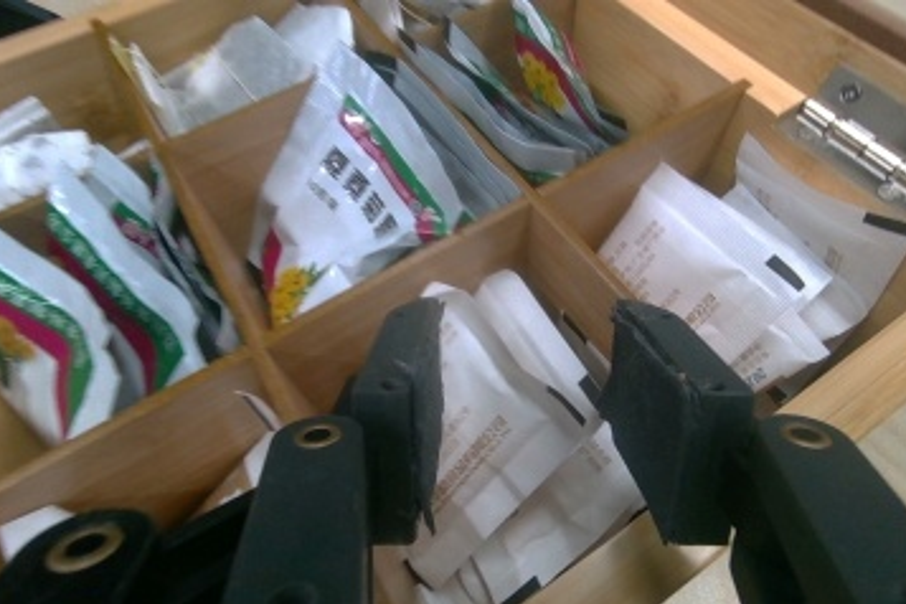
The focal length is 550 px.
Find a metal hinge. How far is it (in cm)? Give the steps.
Location: (897, 153)
Endpoints: (852, 176), (900, 105)
Apparent size = √((900 - 852)² + (176 - 105)²) = 86 px
Real size ≈ 2.0 cm
Distance from the camera = focal length × real size / apparent size = 550 × 2.0 / 86 = 12.8 cm
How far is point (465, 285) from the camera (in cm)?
13.8
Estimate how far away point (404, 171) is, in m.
0.140
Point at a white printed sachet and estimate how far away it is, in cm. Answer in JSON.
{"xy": [31, 313], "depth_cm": 12.7}
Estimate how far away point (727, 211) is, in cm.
14.5
